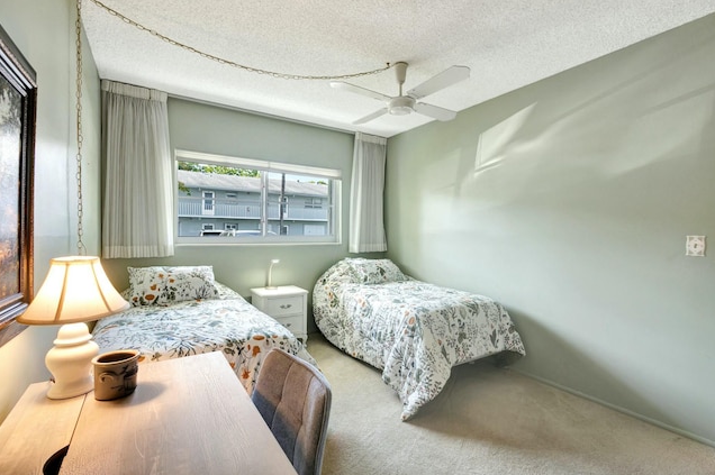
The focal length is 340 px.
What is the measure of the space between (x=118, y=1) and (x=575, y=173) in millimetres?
3177

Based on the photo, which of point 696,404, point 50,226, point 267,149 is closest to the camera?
point 50,226

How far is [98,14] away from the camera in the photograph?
2033 mm

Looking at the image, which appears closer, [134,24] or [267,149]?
[134,24]

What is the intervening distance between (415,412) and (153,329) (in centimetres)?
171

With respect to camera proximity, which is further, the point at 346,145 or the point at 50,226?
the point at 346,145

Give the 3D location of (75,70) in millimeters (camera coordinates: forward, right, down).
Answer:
(1933, -1578, -939)

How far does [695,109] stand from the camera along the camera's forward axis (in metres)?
2.07

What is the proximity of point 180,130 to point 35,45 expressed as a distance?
2.07 m

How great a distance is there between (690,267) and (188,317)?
3206 millimetres

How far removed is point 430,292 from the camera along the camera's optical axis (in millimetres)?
3247

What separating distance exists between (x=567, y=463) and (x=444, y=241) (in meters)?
2.19

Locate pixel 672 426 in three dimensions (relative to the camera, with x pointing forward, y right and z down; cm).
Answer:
(216, 198, 118)

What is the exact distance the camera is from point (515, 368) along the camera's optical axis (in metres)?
3.03

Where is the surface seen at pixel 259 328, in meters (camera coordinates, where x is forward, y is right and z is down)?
(2.14, -0.61, 0.57)

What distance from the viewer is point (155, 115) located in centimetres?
307

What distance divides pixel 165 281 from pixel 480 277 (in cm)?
279

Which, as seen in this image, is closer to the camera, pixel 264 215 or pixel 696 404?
pixel 696 404

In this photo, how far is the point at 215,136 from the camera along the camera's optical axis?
3.42 m

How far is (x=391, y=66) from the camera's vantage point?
101 inches

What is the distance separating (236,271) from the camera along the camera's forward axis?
3.56m

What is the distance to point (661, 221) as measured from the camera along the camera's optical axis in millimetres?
2196

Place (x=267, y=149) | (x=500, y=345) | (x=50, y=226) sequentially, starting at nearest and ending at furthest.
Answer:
(x=50, y=226)
(x=500, y=345)
(x=267, y=149)
